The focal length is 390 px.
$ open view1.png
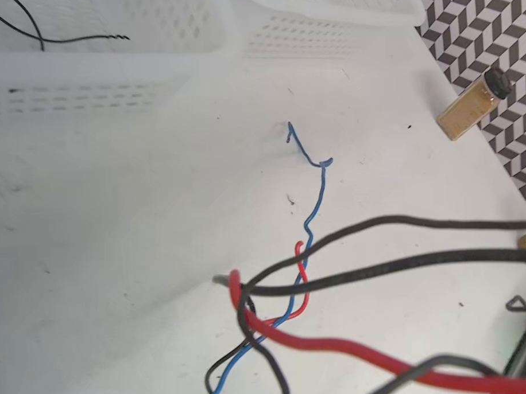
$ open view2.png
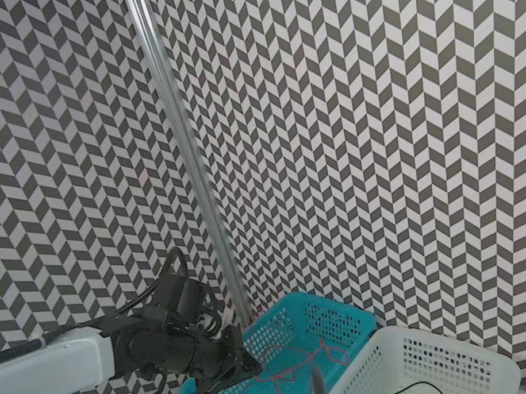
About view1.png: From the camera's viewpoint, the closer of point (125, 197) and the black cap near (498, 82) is point (125, 197).
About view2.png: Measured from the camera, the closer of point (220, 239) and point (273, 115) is point (273, 115).
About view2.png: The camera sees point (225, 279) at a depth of 1014 mm.
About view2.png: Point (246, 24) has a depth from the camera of 696 mm.
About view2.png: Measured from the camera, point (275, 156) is 783 mm away.
